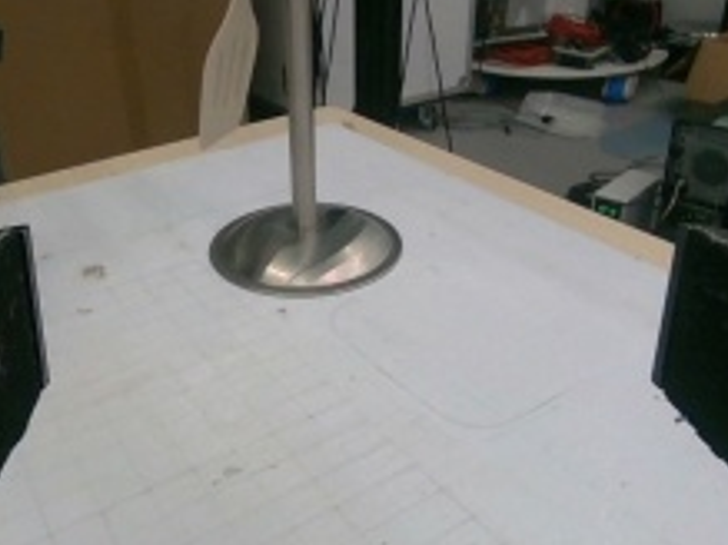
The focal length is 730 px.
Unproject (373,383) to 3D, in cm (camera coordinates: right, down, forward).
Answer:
(0.4, 6.3, 41.7)

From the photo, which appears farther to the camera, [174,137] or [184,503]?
[174,137]

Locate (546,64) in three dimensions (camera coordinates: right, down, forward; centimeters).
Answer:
(78.7, -90.9, 322.6)

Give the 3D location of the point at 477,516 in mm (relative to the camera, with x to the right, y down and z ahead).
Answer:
(49, 108, 336)

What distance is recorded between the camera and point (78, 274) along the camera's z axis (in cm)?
53.0

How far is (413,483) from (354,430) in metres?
0.05

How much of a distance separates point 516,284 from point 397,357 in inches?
4.77

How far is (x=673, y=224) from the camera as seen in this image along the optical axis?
1.88 m

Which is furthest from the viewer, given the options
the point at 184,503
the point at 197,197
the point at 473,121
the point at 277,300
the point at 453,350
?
the point at 473,121

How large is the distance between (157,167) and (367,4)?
1057mm

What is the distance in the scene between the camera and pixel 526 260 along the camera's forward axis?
0.55 m

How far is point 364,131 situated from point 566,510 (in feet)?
1.84

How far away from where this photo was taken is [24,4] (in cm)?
183.4

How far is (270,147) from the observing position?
30.08 inches

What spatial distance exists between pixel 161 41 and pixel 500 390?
1.91m

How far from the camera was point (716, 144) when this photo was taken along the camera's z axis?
175.5 cm

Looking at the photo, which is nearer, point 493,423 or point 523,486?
point 523,486

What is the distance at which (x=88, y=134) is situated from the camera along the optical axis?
2064mm

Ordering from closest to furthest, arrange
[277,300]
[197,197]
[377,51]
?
[277,300]
[197,197]
[377,51]

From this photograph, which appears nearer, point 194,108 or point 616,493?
point 616,493

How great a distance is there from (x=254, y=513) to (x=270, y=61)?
259.7 centimetres

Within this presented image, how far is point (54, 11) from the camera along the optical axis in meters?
1.87

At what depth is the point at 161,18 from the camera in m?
2.01
